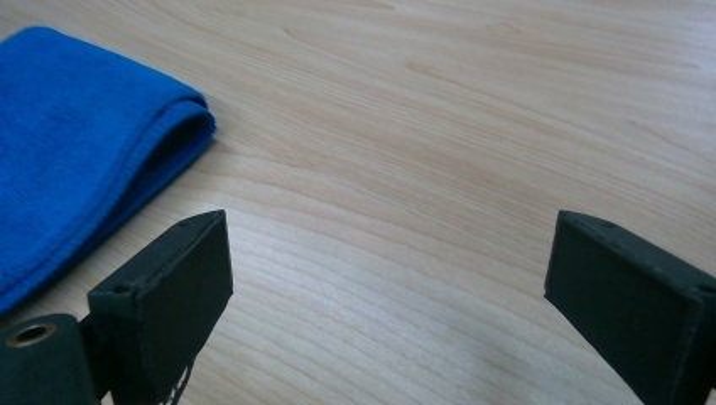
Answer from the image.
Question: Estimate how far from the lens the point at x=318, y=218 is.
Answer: About 6.3 inches.

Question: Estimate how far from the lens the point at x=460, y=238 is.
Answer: About 5.9 inches.

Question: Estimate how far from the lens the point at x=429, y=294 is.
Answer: About 5.4 inches.

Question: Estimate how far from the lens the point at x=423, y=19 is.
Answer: About 9.4 inches.

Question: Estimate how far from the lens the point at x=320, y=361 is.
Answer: About 5.0 inches.

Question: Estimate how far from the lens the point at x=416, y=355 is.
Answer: About 4.9 inches.

